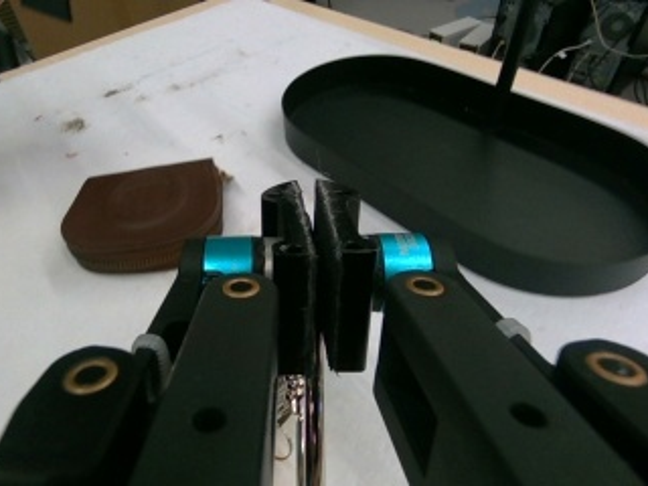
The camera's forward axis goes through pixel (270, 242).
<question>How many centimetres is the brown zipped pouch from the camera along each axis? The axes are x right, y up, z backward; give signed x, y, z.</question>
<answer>(-8.3, 2.0, -29.3)</answer>
